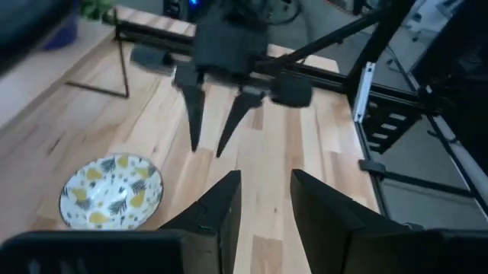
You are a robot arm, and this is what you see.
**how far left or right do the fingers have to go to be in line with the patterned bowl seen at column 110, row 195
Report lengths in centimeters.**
20.7cm to the left

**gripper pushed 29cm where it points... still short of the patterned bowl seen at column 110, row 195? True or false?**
false

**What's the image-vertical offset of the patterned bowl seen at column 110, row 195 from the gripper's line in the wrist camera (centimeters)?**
14.3cm down

